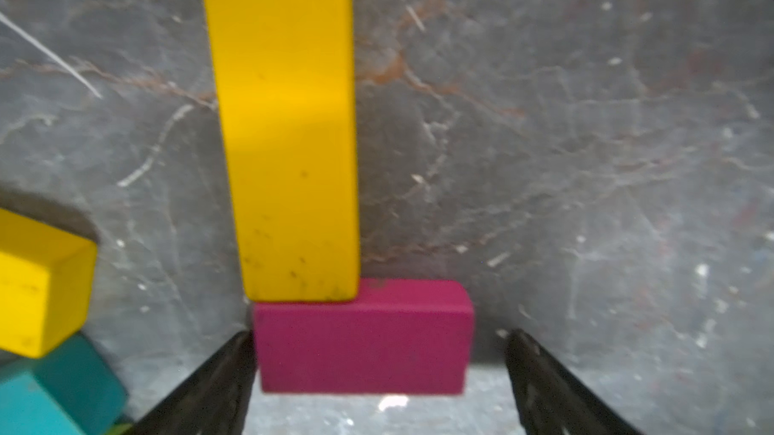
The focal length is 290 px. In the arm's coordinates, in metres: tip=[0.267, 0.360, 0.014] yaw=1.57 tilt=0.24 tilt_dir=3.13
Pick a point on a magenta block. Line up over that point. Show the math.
Magenta block: at (386, 343)
Going straight down, the gripper lands at: (393, 344)
Gap right in the image ~ -0.002 m
Gap up in the image ~ 0.012 m
Image right, in the arm's axes = (cos(yaw), sin(yaw)) = (cos(1.57), sin(1.57)) = (0.001, 1.000)
Image up, in the arm's axes = (-sin(yaw), cos(yaw)) = (-1.000, 0.001)
Move = gap right * image right + gap up * image up = -0.002 * (0.001, 1.000) + 0.012 * (-1.000, 0.001) = (-0.012, -0.002) m
New position = tip + move = (0.267, 0.360) + (-0.012, -0.002) = (0.255, 0.358) m
Distance to move = sqrt((-0.012)**2 + (-0.002)**2) = 0.012 m
Lined up to begin with (within 0.02 m)? 0.012 < 0.02, so yes
